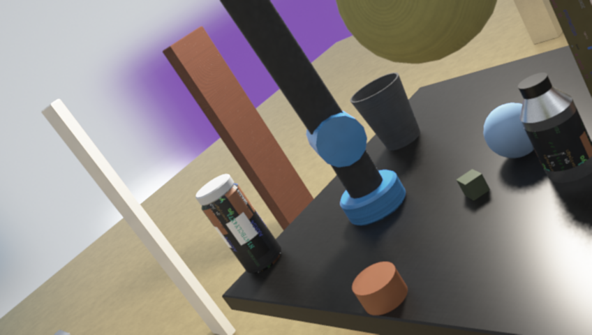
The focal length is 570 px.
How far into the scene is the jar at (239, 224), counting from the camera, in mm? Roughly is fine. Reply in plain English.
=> It's roughly 787 millimetres from the lens.
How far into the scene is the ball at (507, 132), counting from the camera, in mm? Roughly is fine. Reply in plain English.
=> It's roughly 659 millimetres from the lens.
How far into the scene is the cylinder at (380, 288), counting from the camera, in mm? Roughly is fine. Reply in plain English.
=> It's roughly 566 millimetres from the lens.
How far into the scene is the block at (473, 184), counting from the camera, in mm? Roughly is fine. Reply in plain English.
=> It's roughly 661 millimetres from the lens.
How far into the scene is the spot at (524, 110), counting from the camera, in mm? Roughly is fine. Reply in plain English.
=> It's roughly 587 millimetres from the lens.
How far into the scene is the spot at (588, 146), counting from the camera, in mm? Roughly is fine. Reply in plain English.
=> It's roughly 582 millimetres from the lens.
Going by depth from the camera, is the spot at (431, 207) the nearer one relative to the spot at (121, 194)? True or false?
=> true
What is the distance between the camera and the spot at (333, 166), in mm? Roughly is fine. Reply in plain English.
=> It's 756 millimetres away.
